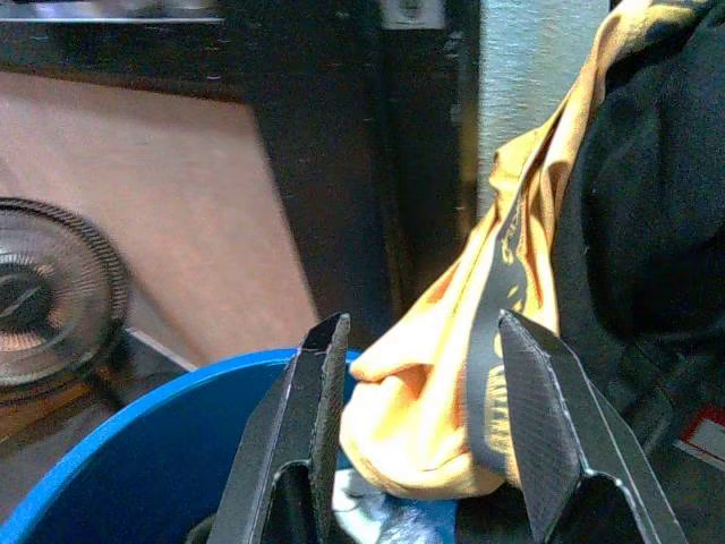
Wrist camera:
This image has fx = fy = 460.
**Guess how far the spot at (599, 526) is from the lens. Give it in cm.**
Somewhere near 6.9 centimeters.

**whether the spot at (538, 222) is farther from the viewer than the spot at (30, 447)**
No.

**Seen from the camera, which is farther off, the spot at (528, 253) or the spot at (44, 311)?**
The spot at (44, 311), it's more distant.

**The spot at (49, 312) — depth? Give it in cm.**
Roughly 76.6 centimeters from the viewpoint.

